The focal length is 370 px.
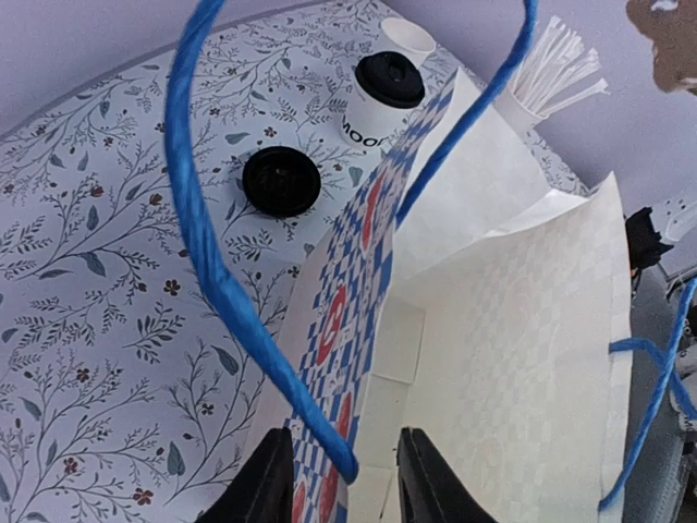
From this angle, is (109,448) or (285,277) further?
(285,277)

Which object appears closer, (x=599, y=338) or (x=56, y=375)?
(x=599, y=338)

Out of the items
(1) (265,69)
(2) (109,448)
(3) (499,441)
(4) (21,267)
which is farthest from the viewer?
(1) (265,69)

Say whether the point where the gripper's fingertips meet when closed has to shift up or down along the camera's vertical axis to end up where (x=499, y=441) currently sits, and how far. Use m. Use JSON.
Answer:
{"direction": "down", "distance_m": 0.065}

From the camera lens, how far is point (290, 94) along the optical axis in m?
0.498

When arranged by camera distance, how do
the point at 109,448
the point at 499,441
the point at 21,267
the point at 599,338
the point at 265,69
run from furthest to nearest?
the point at 265,69 → the point at 21,267 → the point at 109,448 → the point at 499,441 → the point at 599,338

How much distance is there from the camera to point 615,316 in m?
0.145

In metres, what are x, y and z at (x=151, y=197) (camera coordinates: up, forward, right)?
(0.065, 0.373, -0.216)

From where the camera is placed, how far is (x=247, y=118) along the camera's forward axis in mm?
456

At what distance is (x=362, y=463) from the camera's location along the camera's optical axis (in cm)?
33.2

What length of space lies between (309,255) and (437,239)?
0.176m

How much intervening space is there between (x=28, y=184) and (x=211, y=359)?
12.13 inches

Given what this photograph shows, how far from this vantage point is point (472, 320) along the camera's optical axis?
0.303 m

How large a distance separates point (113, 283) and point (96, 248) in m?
0.046

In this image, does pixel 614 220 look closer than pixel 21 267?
Yes

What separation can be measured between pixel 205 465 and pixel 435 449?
0.297 m

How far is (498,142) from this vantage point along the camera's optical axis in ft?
0.539

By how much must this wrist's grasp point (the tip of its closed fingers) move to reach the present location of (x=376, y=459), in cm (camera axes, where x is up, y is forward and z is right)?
(-15.4, 24.4, 3.1)

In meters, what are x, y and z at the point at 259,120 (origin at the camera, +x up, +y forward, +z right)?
(0.180, 0.461, -0.113)

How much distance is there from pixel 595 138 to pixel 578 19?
0.851ft

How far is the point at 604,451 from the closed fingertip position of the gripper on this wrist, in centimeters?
12.1

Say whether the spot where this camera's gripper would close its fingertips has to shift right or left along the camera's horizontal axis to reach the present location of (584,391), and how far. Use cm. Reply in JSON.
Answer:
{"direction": "right", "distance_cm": 11.7}

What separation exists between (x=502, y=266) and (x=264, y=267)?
0.236m

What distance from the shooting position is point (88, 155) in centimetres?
36.4

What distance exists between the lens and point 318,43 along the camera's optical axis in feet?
1.869

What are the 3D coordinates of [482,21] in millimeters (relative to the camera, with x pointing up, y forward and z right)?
(504, 651, 295)

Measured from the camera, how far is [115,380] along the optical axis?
29.0cm
